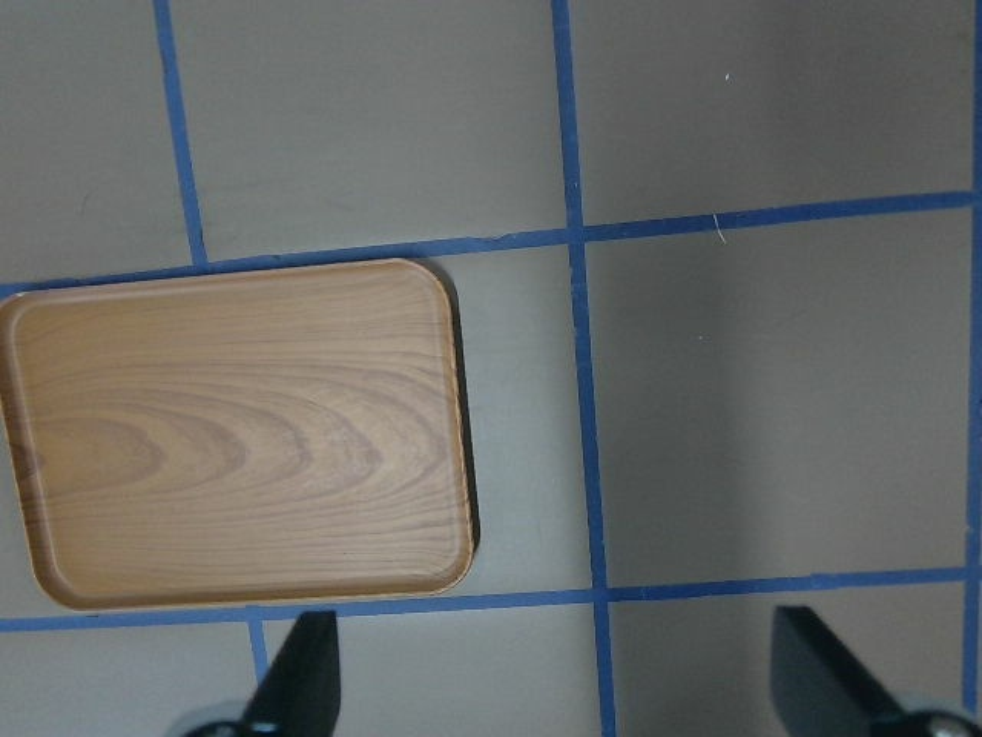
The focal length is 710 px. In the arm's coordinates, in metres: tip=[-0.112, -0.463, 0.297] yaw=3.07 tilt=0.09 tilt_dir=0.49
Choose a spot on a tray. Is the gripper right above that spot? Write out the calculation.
Tray: at (230, 436)
Spot straight below the gripper: (549, 388)
Offset right in the picture ≈ -0.214 m
Offset up in the picture ≈ -0.032 m
Picture right, in the arm's axes = (cos(yaw), sin(yaw)) = (cos(3.07), sin(3.07)) = (-0.997, 0.072)
Picture up, in the arm's axes = (-sin(yaw), cos(yaw)) = (-0.072, -0.997)
Move = offset right · picture right + offset up · picture up = -0.214 · (-0.997, 0.072) + (-0.032) · (-0.072, -0.997) = (0.216, 0.016) m
New position = tip + move = (-0.112, -0.463) + (0.216, 0.016) = (0.104, -0.447) m
Length of the move = √(0.216² + 0.016²) = 0.217 m
Lined up (within 0.02 m)? 0.217 ≥ 0.02, so no
